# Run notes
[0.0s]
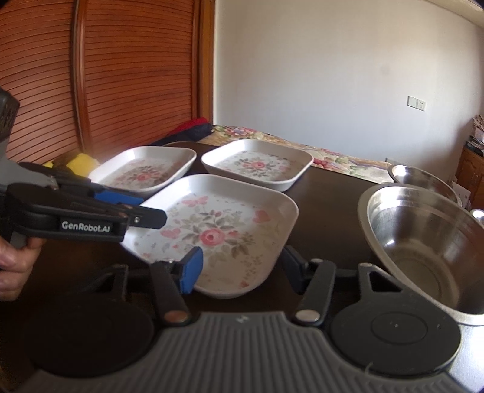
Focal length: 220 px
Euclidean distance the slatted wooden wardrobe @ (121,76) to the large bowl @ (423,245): 0.99 meters.
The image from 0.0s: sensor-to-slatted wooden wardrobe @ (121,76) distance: 0.67 meters.
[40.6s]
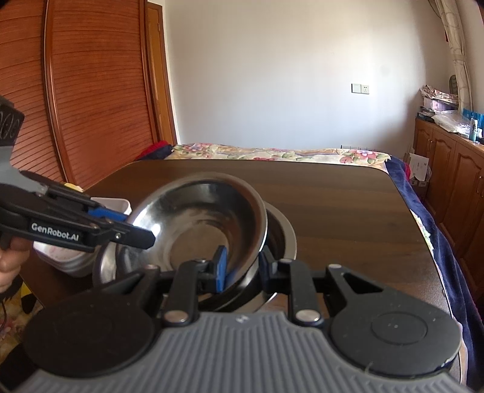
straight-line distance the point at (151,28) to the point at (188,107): 1.02 meters.
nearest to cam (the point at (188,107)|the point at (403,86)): The point at (403,86).
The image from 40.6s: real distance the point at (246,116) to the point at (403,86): 1.59 meters.
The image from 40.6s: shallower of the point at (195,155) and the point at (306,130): The point at (195,155).
